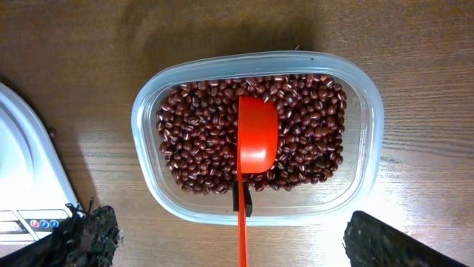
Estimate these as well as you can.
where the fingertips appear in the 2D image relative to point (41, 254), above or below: above
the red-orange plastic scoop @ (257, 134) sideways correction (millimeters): 15 to the right
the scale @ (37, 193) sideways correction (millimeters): 222 to the left
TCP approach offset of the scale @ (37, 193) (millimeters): 141
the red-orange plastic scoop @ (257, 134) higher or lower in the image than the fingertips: higher
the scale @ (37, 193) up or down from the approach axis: down
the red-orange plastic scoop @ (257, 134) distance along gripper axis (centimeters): 7.8
